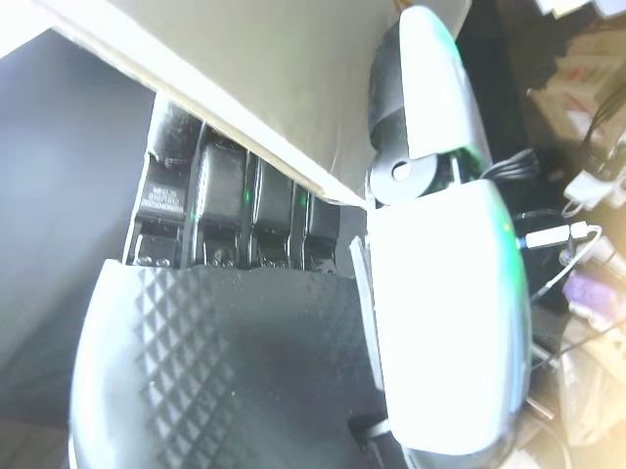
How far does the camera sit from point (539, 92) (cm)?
82.4 cm.

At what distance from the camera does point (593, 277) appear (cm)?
78.9 cm.

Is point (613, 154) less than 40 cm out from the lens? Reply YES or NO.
NO.

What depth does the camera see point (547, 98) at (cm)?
81.1 cm.

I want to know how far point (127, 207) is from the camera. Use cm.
45.9 cm.

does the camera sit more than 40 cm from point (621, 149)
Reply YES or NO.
YES.

